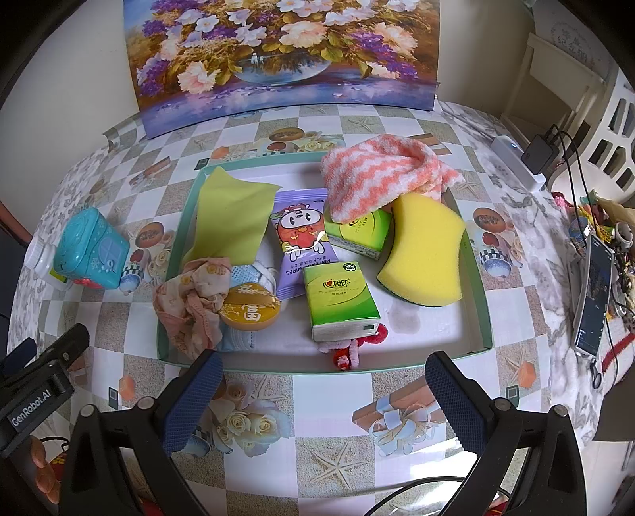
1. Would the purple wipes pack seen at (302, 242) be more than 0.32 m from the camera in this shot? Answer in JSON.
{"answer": false}
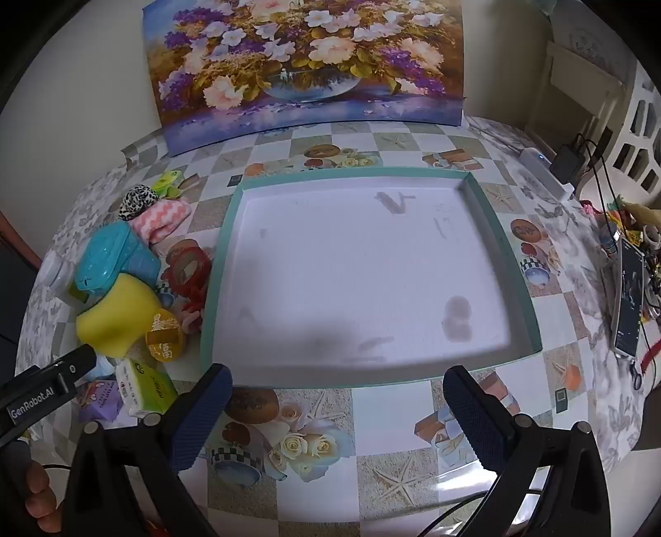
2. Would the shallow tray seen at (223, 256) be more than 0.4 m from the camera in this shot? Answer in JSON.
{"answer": false}
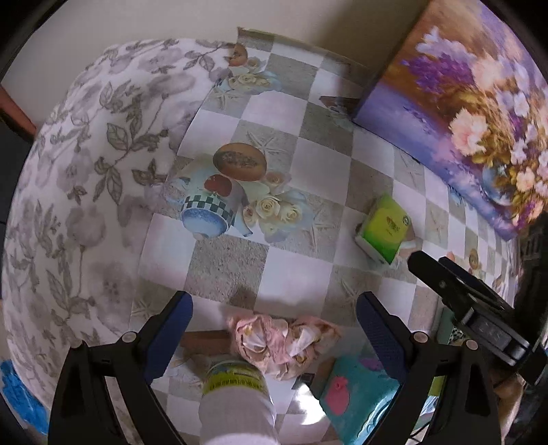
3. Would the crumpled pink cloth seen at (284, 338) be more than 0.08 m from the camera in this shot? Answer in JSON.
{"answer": true}
